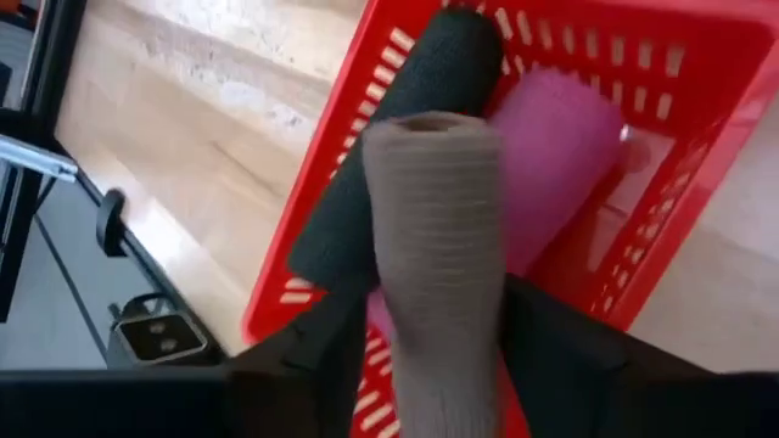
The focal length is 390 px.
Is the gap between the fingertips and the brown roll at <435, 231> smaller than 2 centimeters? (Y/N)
N

